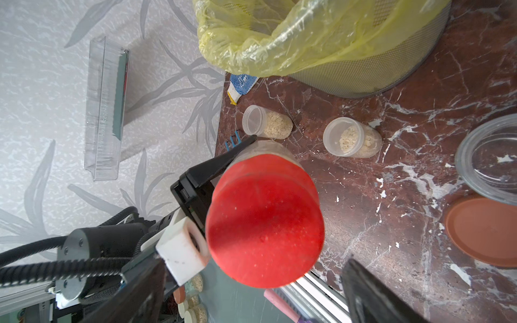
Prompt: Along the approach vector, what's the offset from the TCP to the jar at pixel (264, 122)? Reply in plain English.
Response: For the fingertips to be even with the jar at pixel (264, 122), the arm must advance 13.1 in.

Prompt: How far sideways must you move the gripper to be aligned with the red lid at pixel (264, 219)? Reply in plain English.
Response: Seen from the wrist camera, the red lid at pixel (264, 219) is offset from the fingertips by 0.2 in right.

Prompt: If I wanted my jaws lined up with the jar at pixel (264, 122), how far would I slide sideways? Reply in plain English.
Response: With respect to the gripper tips, the lateral displacement of the jar at pixel (264, 122) is 0.9 in right.

